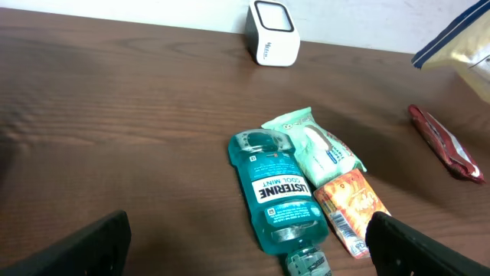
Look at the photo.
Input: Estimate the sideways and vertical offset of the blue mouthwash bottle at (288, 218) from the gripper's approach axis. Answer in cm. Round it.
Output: 4 right, 8 down
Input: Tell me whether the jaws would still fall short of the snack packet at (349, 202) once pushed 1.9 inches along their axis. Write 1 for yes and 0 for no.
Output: 1
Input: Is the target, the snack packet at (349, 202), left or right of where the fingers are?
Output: right
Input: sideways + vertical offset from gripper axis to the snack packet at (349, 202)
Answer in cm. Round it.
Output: 10 right, 9 down
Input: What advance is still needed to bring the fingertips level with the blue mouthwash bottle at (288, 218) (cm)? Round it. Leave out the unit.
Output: 9
